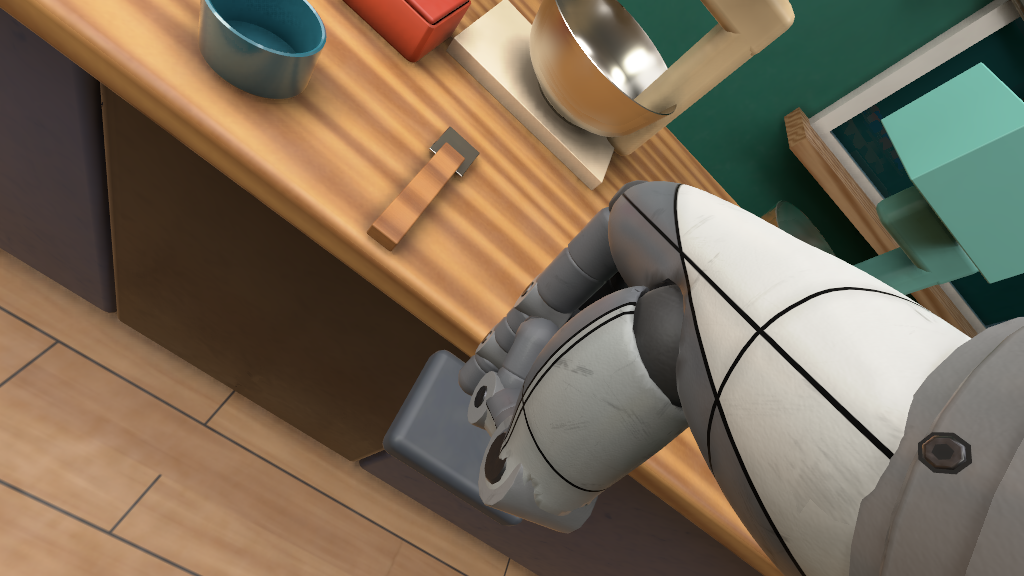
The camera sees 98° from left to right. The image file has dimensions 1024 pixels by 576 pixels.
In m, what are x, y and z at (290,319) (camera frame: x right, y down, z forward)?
(-0.361, 0.051, 0.737)

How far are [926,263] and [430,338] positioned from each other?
81.0 cm

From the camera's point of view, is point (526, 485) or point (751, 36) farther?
point (751, 36)

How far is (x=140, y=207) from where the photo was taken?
650 millimetres

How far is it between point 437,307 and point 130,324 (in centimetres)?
94.4

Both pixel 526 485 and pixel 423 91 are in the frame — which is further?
pixel 423 91

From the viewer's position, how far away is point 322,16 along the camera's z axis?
52.9 centimetres

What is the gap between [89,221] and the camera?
28.77 inches

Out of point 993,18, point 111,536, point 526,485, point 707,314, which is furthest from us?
point 993,18

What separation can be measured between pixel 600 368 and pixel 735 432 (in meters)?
0.028

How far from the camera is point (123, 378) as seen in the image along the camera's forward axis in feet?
3.243

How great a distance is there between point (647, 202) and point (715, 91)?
2462 mm

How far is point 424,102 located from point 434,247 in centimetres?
21.3

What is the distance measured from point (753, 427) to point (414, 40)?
2.029 feet

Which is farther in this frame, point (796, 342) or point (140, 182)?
point (140, 182)

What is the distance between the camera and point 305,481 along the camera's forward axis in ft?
3.648

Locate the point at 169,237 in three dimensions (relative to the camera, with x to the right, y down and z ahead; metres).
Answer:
(-0.517, -0.076, 0.682)

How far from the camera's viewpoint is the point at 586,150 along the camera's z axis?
2.363ft

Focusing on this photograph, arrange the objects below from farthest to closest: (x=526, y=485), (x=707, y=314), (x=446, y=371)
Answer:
1. (x=446, y=371)
2. (x=526, y=485)
3. (x=707, y=314)

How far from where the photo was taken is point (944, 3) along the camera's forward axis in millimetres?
1724

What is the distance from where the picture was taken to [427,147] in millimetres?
543

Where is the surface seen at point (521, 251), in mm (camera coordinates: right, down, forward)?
(12, -46, 566)

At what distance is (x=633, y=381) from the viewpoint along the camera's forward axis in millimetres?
83
